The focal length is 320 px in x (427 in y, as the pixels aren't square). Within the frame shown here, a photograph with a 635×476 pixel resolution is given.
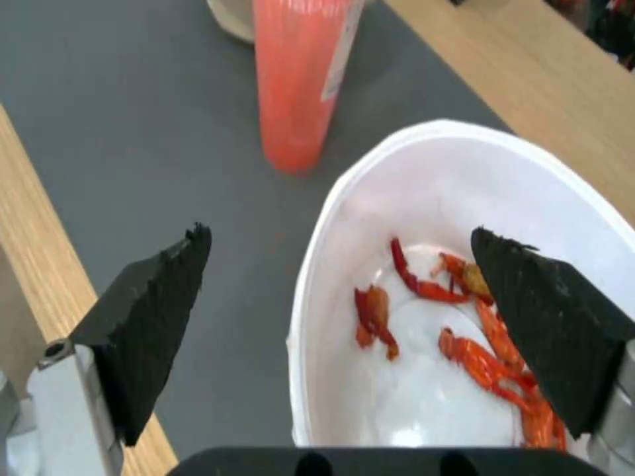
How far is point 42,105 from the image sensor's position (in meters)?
0.299

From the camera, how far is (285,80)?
226 mm

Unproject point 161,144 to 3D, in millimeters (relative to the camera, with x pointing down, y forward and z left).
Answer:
(-66, 302, 148)

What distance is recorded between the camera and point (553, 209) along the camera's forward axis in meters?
0.224

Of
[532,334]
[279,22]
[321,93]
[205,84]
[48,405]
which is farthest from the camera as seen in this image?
[205,84]

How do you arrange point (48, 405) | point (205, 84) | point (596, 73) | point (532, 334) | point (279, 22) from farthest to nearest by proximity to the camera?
point (596, 73) → point (205, 84) → point (279, 22) → point (532, 334) → point (48, 405)

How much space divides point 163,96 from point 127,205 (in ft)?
0.321

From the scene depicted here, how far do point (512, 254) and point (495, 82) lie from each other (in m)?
0.377

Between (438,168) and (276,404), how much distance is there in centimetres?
17.8

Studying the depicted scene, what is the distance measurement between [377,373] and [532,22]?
46.9 cm

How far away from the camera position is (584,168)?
0.380 meters

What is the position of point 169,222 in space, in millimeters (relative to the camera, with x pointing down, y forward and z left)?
(-10, 276, 129)

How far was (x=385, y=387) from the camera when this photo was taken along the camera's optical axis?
0.818 feet

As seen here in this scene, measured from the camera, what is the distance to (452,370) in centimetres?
26.0

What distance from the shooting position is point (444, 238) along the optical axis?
27.6 cm

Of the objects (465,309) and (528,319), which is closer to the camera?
(528,319)

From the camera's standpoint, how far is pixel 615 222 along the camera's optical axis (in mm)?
208

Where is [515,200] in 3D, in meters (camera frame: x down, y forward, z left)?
(-0.020, 0.236, -0.145)

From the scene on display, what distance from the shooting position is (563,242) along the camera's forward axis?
0.746 feet

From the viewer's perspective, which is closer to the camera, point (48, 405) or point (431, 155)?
point (48, 405)

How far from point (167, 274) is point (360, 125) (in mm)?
283

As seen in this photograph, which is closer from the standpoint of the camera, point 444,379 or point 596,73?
point 444,379

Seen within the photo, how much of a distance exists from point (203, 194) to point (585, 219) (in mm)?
294
